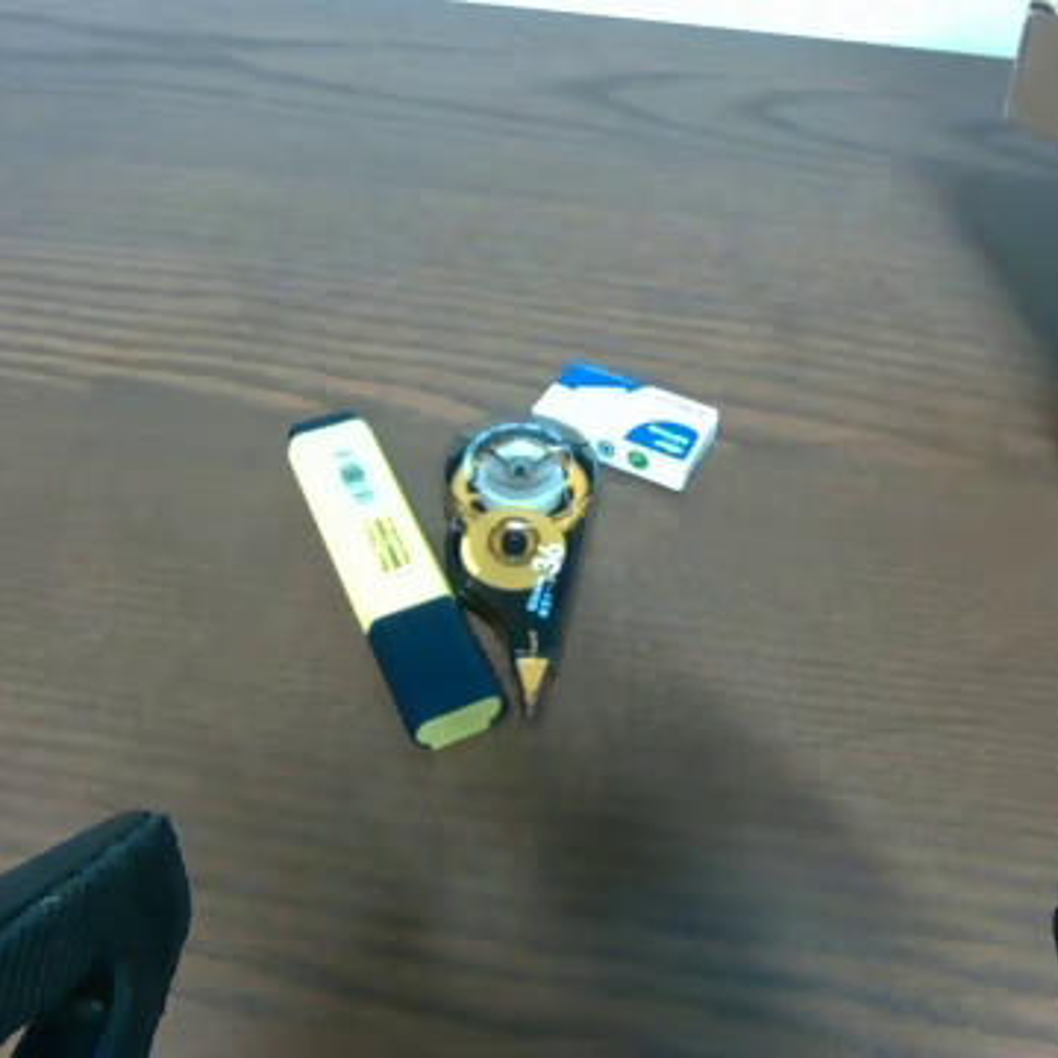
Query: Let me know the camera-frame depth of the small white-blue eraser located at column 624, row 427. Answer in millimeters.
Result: 301 mm
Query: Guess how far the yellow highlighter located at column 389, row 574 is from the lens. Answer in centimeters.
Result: 25.4 cm
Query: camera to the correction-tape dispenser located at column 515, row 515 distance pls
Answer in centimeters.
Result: 27.3 cm
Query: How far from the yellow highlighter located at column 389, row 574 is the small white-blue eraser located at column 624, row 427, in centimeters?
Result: 9.0 cm
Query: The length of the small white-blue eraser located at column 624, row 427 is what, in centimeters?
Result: 5.5 cm
